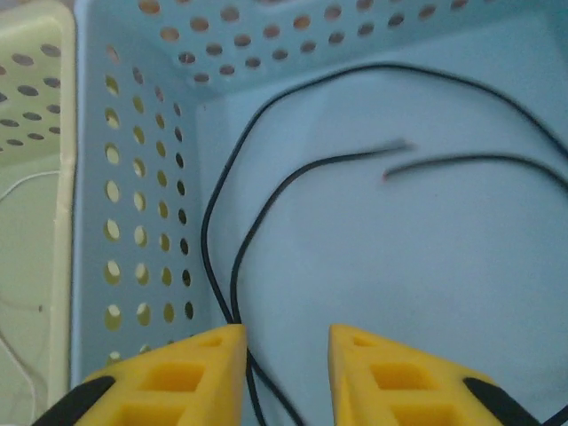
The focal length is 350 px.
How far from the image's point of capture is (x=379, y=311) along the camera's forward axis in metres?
0.158

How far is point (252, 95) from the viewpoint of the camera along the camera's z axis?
0.196 metres

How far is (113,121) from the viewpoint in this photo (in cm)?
13.3

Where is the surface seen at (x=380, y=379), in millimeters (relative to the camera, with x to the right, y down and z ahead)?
(19, 35, 70)

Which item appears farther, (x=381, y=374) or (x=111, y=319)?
(x=111, y=319)

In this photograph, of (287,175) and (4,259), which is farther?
(4,259)

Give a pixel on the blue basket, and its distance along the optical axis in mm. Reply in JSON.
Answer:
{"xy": [133, 133], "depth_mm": 144}

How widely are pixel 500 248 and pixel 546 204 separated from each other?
2.8cm

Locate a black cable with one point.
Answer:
[205,232]

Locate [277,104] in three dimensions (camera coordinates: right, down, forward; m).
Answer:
(-0.006, -0.059, 0.193)

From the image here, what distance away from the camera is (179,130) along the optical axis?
0.182m

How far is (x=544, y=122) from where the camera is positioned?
0.523 feet

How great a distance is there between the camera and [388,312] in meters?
0.157

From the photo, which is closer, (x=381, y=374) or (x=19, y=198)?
(x=381, y=374)

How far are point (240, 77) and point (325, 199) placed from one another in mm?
81

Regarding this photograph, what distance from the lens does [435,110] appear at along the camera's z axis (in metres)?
0.173

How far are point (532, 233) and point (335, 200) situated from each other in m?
0.088

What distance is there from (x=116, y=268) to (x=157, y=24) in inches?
4.18

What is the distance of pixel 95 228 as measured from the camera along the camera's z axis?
4.50 inches
